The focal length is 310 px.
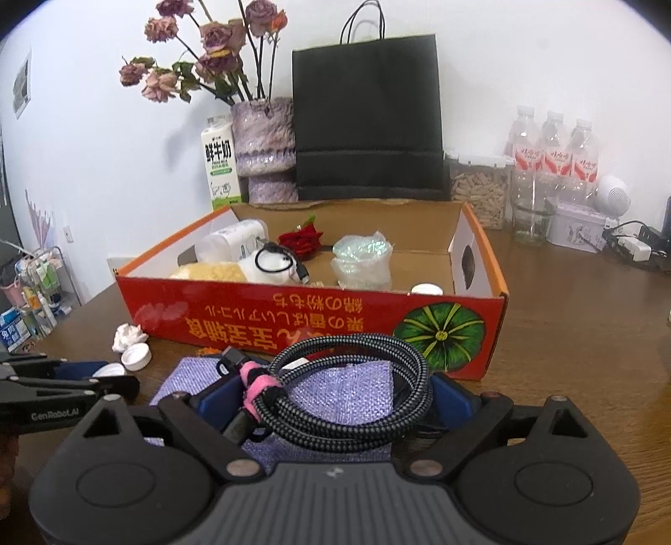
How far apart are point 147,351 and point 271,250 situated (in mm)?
156

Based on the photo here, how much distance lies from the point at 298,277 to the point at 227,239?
0.093 meters

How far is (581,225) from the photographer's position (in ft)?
1.238

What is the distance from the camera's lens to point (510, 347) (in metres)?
0.231

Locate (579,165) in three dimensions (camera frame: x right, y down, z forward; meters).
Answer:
(0.438, -0.247, 0.393)

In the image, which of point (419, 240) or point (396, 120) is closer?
point (419, 240)

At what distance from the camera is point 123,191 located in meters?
0.840

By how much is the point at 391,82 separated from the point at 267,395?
0.484 meters

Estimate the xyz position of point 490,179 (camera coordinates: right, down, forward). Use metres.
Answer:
(0.244, -0.197, 0.426)

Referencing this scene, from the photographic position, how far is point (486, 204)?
451 mm

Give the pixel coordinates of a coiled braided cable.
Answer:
[352, 403]

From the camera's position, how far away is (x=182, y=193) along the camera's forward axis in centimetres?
76.8

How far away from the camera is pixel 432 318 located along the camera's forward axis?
18.2cm

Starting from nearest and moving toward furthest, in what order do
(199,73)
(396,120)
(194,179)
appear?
(396,120), (199,73), (194,179)

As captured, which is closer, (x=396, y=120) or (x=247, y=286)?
(x=247, y=286)

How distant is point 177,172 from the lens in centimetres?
73.8

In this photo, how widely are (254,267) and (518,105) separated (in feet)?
1.807

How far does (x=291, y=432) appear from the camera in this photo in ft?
0.356
